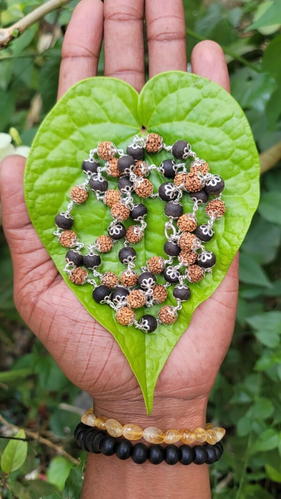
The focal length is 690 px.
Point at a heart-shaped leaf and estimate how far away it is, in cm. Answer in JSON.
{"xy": [120, 126], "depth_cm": 34.6}
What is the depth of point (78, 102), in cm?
33.7
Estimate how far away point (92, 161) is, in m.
0.341
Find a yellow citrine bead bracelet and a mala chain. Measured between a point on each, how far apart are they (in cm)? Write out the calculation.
Yellow citrine bead bracelet: at (153, 431), depth ≈ 33.7 cm
Mala chain: at (126, 208), depth ≈ 34.0 cm
Gap across the image ≈ 11.0 cm
Depth gap = 34.0 - 33.7 = 0.3 cm
Total distance = sqrt(gap across the image^2 + depth gap^2) = sqrt(11.0^2 + 0.3^2) = 11.0 cm
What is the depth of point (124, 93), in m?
0.340
